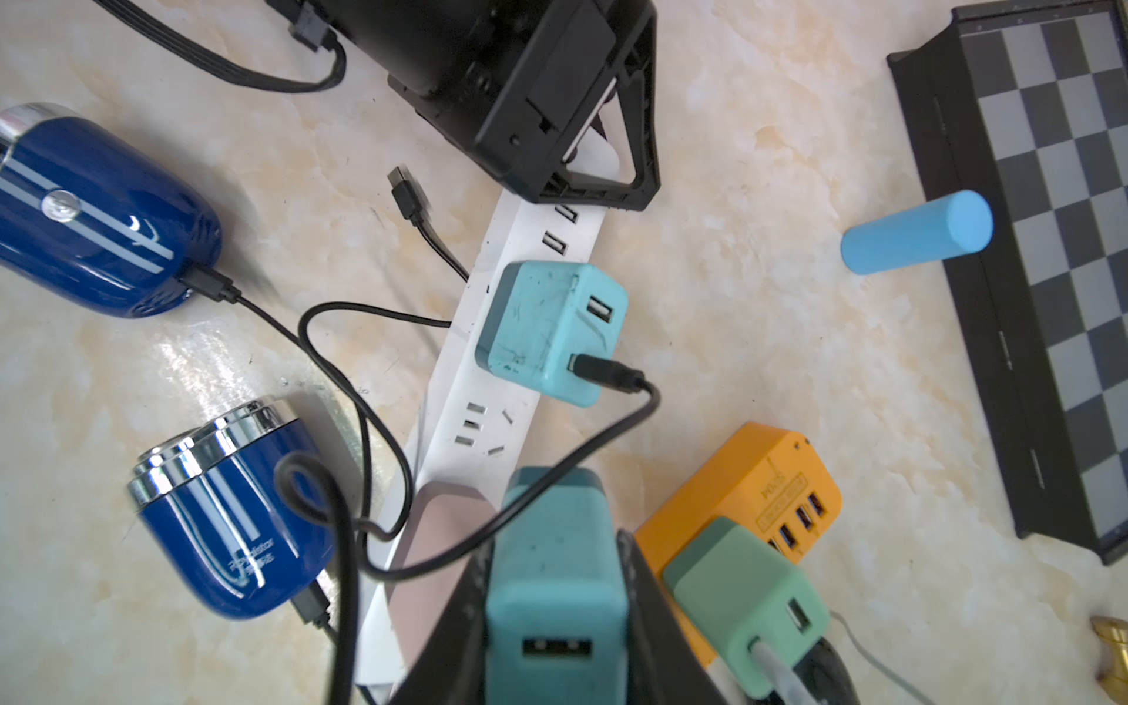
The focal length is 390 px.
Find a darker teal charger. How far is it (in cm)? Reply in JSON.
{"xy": [556, 578], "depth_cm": 7.0}
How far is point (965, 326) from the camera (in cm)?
26.9
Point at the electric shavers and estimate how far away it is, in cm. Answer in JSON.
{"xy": [231, 519], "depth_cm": 14.0}
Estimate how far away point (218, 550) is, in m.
0.139
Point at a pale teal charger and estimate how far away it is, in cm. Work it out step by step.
Position in the image: (544, 329)
Edge pixels: (531, 389), (575, 263)
Size in pixels = √((575 − 531)² + (389 − 263)²) = 133 px
Physical size ≈ 4.3 cm
Depth = focal length × physical size ÷ size in pixels = 390 × 4.3 ÷ 133 = 12.6 cm
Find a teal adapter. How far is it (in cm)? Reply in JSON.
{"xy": [556, 616], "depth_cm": 6.8}
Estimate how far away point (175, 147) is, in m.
0.172
